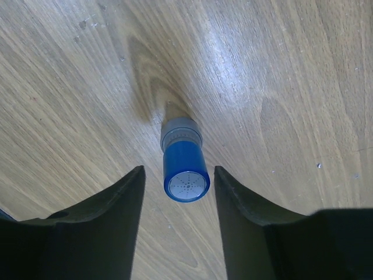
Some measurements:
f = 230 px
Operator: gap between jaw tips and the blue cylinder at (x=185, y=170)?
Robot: Close to 22 millimeters.
